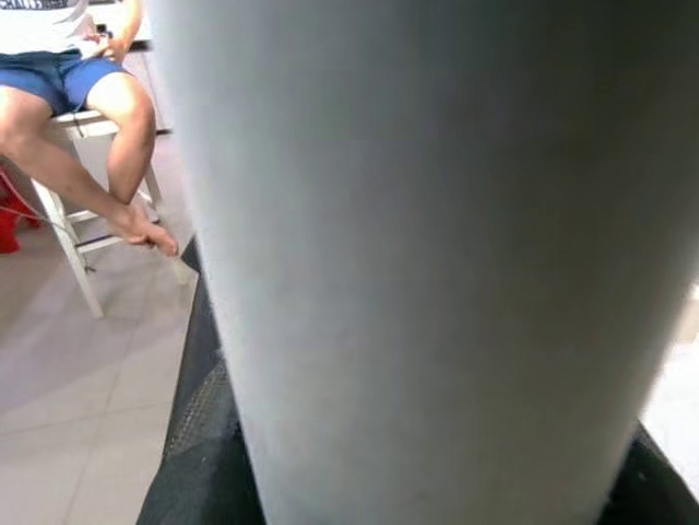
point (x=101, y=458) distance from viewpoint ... 91.5 cm
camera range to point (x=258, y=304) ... 5.4 cm
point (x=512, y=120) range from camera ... 4.4 cm
